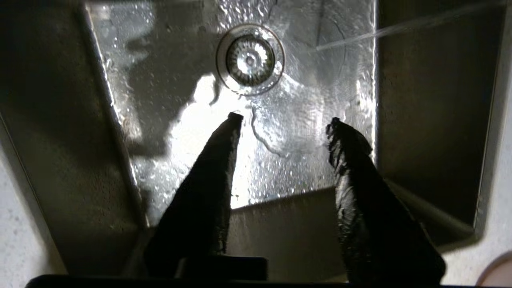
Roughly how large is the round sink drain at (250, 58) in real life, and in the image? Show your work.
Physical size ~ 11.7 cm
Edges: (250, 25), (250, 95)
Size in the image = 95 - 25 = 70 px
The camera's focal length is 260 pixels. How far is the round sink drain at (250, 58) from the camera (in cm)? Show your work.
Depth = focal length * physical size / size in the image = 260 * 11.7 / 70 = 43.5 cm
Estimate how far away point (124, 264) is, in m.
0.375
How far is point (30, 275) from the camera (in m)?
0.242
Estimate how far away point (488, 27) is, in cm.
31.0
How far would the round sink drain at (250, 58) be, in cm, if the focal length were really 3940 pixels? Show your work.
Depth = focal length * physical size / size in the image = 3940 * 11.7 / 70 = 658.5 cm
